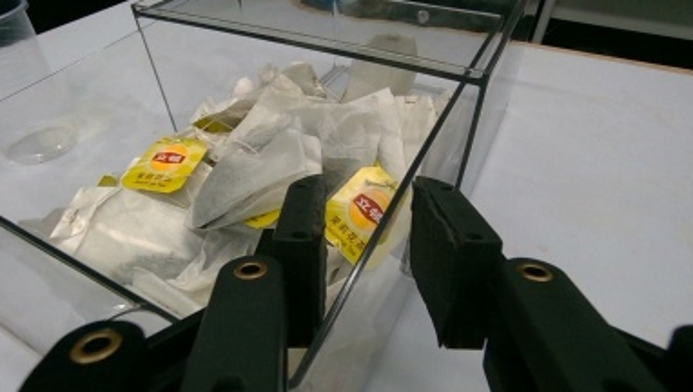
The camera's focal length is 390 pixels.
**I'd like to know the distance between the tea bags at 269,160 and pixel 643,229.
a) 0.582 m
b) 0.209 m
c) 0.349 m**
b

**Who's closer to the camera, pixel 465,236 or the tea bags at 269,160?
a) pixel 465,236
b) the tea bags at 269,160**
a

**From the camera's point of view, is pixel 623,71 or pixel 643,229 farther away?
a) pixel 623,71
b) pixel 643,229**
a

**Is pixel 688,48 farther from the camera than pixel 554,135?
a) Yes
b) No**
a

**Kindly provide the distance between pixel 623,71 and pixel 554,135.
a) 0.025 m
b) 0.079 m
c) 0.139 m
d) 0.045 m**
c

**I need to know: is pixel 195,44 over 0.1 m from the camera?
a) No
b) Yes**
b

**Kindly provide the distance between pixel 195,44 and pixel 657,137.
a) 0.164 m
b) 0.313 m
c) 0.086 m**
b

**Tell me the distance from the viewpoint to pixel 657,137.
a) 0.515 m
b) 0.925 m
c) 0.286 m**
c

